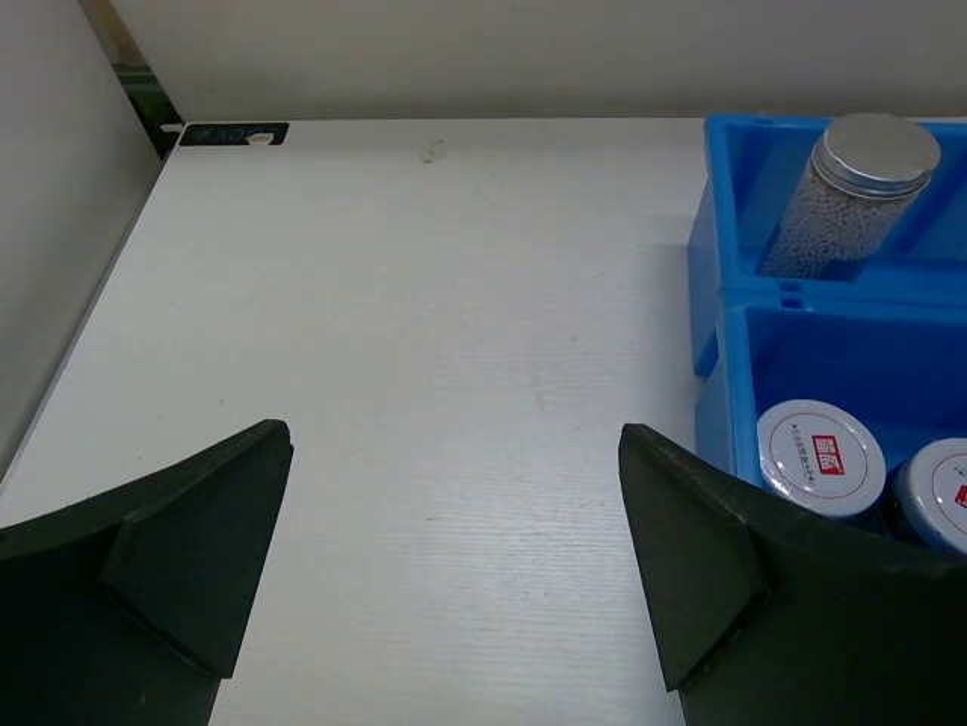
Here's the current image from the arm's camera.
What depth would a depth sensor at the camera report for the short silver-lidded jar at pixel (871,162)? 309 mm
Quick one: fingertip distance to the bottle at pixel (821,460)? 220 mm
The blue bin at pixel (757,155): still ahead of the fingertips after they advance 410 mm in the direction they face? Answer yes or no. no
What left-right shift would put the TCP in line with the short silver-lidded jar at pixel (871,162)? 214 mm to the right
L/R offset to the blue bin at pixel (757,155) from the tips? 201 mm to the right
